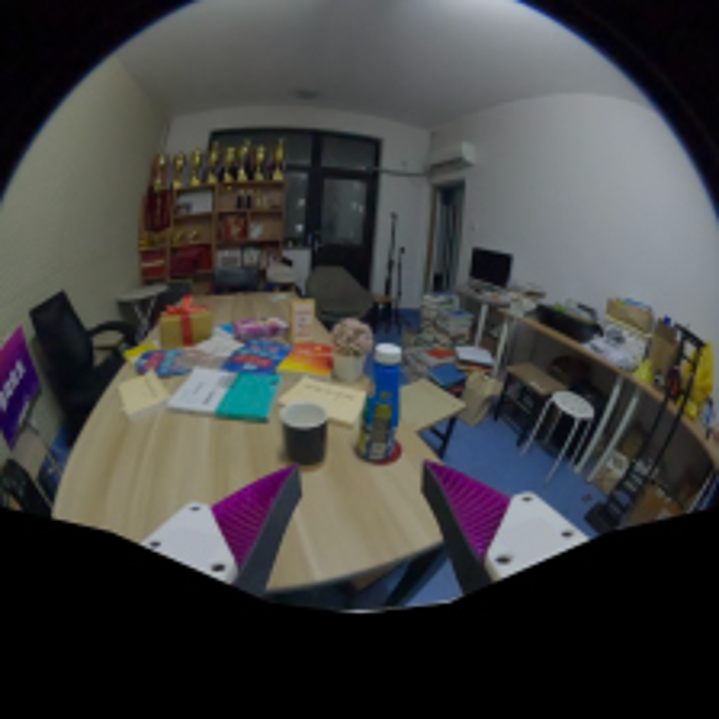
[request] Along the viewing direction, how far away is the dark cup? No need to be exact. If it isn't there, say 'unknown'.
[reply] Approximately 0.4 m
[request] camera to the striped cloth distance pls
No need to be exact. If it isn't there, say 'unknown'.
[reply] unknown
